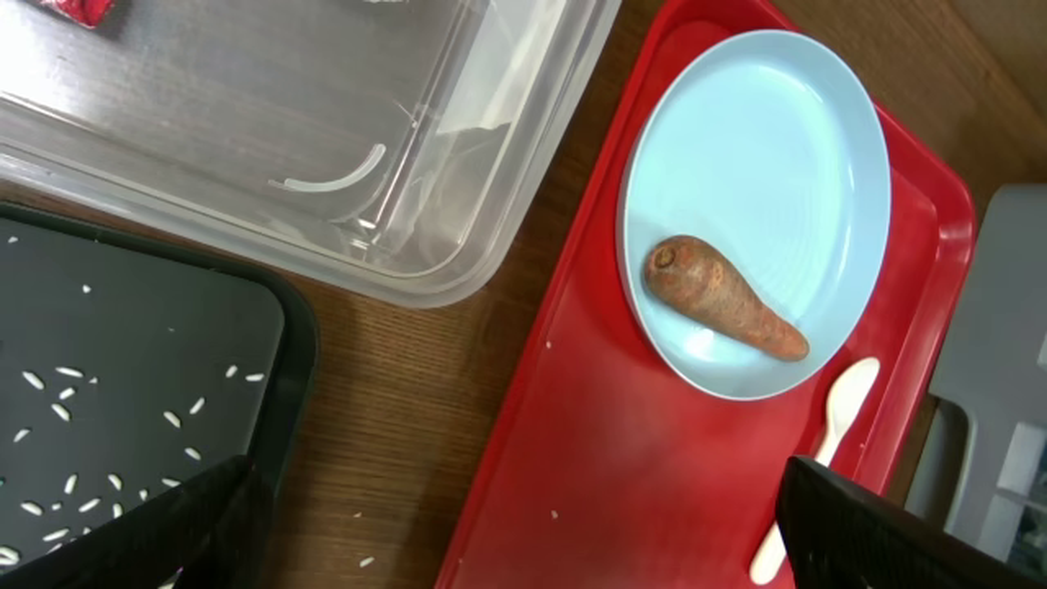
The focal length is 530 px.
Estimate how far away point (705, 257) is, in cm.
23.2
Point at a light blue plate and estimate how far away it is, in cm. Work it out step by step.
Pixel: (769, 148)
Edge pixels: (716, 395), (793, 37)
Span in pixels = √((793 - 716)² + (395 - 37)²) = 366 px
Real span ≈ 18.6 cm
Depth = focal length · real span / span in pixels = 530 · 18.6 / 366 = 26.9 cm
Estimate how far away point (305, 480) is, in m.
0.213
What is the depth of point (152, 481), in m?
0.188
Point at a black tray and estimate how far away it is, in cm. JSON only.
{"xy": [164, 328], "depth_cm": 18.3}
